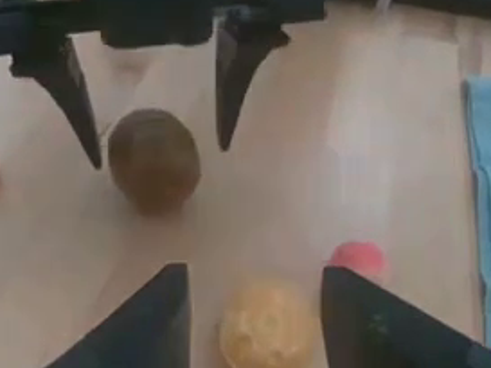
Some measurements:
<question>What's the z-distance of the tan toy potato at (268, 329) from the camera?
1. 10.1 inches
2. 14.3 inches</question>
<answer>1</answer>
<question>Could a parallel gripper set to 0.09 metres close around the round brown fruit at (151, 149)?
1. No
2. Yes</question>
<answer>2</answer>
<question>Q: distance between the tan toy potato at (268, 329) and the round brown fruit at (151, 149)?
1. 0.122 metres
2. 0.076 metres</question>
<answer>1</answer>
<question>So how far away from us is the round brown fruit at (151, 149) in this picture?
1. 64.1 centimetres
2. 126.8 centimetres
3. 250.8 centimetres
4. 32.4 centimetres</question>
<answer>4</answer>
